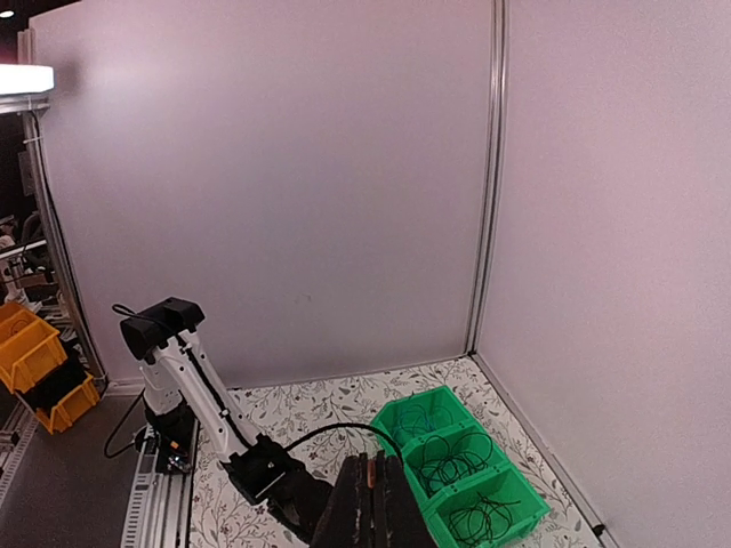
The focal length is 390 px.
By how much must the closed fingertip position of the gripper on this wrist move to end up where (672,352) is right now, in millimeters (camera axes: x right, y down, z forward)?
(434, 63, 336)

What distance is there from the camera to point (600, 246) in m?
0.57

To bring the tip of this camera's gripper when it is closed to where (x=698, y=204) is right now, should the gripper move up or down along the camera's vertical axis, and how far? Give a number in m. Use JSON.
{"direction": "up", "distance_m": 0.139}

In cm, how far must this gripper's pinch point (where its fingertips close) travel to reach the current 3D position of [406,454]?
63.9

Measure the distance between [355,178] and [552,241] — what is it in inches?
16.78

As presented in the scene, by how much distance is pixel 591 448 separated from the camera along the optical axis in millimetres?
598

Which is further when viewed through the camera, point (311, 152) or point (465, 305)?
point (465, 305)

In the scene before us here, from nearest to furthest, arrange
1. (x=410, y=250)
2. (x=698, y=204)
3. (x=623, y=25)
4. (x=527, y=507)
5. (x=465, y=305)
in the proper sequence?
(x=698, y=204)
(x=623, y=25)
(x=527, y=507)
(x=410, y=250)
(x=465, y=305)

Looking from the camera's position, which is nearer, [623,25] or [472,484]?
[623,25]

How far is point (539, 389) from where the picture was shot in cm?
76.9

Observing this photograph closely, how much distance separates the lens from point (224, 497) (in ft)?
2.02

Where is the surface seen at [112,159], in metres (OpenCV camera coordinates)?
(-0.535, -0.236, 0.674)

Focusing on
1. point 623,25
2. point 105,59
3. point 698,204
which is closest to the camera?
point 698,204

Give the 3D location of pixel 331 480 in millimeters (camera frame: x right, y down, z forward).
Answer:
(-68, 400, 672)

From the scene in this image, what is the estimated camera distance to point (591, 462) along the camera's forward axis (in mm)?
593

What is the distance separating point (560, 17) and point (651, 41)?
0.734ft

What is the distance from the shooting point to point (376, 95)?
749mm

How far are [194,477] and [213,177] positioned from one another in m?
0.61

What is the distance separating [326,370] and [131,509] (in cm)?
60.2

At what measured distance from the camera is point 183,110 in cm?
67.4

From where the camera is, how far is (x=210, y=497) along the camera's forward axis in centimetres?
61.1

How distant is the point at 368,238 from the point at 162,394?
0.55 meters

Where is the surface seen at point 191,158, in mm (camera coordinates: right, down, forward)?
(-361, -232, 721)

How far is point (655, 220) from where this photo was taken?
451mm

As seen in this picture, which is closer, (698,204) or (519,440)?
(698,204)

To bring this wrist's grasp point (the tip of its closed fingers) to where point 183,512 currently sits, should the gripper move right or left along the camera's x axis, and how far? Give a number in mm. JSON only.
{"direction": "left", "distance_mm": 342}

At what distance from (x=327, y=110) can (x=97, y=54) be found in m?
0.51
